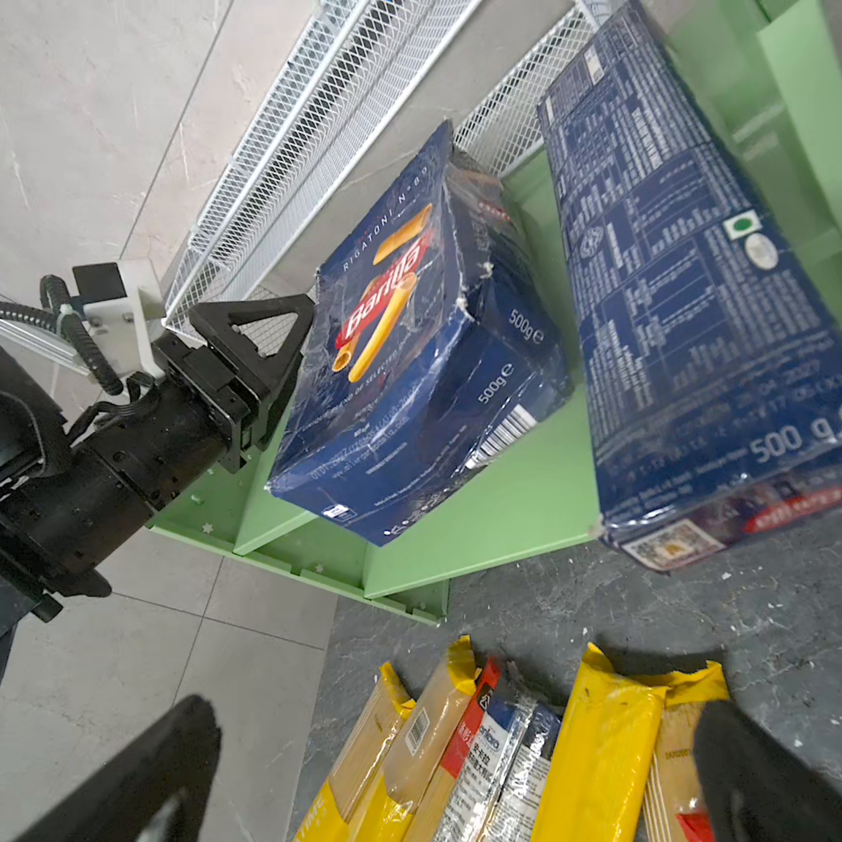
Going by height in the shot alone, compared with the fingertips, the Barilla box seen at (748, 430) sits higher.
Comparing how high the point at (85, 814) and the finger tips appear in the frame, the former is lower.
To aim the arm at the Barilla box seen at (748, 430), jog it 7.0 centimetres right and 3.7 centimetres up.
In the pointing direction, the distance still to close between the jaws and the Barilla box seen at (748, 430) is 4.1 centimetres.
